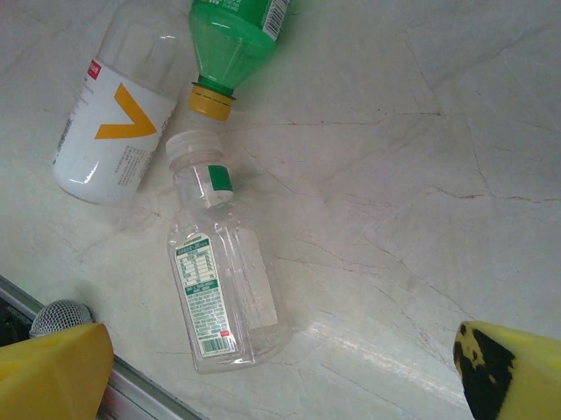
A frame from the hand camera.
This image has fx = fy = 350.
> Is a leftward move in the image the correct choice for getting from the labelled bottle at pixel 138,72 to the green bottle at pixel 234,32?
no
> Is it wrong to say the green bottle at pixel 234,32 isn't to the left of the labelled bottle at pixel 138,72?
no
